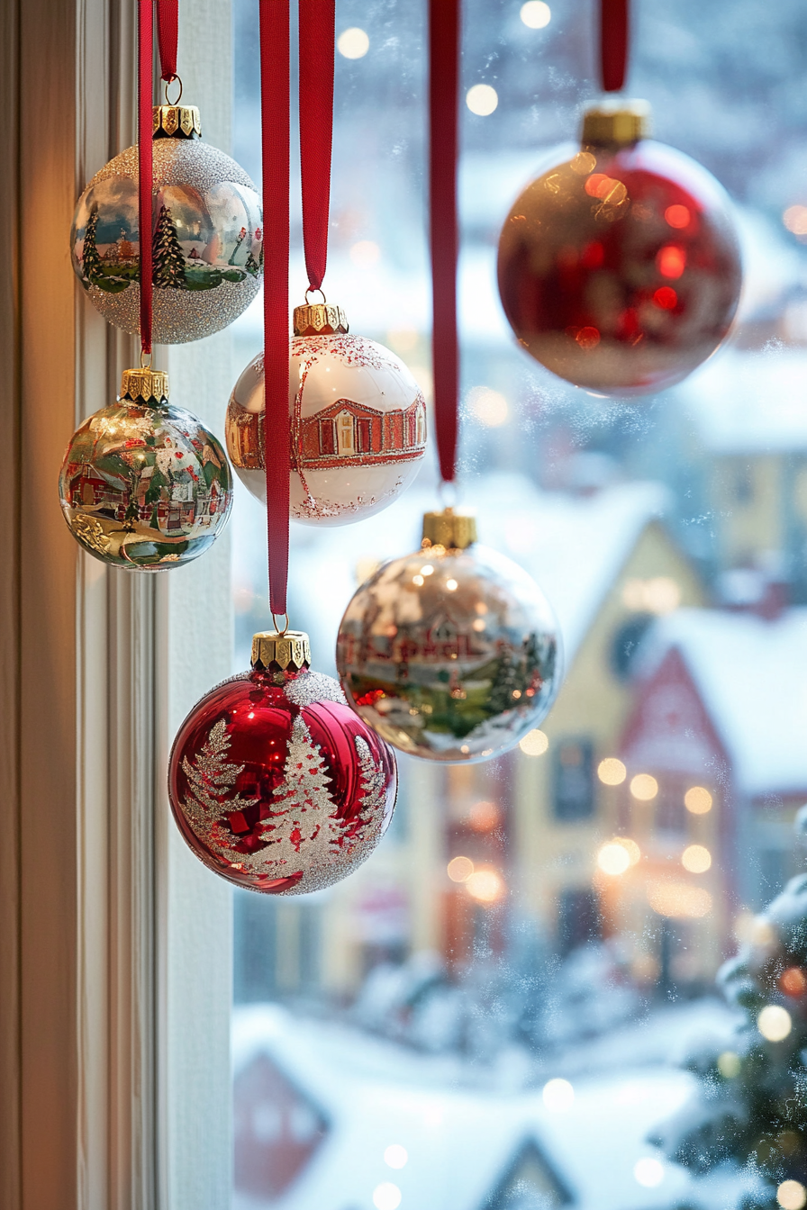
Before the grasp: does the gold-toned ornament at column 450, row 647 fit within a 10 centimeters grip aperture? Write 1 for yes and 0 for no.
1
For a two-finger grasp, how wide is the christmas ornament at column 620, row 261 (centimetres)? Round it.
Best guess: 8 centimeters.
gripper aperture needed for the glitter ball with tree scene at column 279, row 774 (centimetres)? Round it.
Probably around 9 centimeters.
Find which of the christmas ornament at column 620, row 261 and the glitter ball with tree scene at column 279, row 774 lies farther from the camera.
Looks like the glitter ball with tree scene.
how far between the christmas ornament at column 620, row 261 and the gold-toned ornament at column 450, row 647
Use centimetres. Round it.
Best guess: 13 centimeters.
